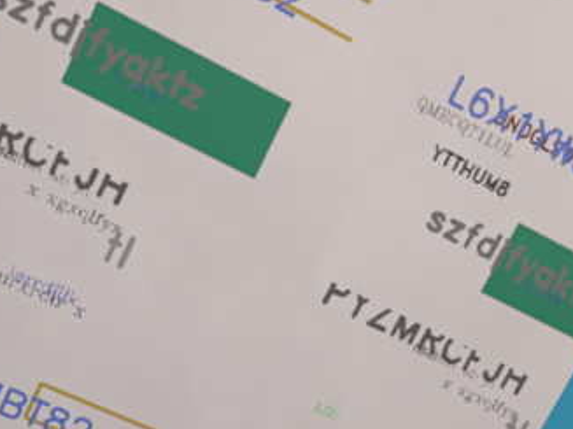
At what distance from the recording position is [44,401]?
23.8 centimetres

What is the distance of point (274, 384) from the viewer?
0.252 meters

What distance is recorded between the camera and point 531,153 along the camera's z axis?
260mm

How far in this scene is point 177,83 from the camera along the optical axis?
23.6 cm

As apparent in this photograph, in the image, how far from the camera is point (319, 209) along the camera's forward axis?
0.815ft

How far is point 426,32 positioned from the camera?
0.249 meters

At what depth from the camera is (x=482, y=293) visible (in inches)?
10.34
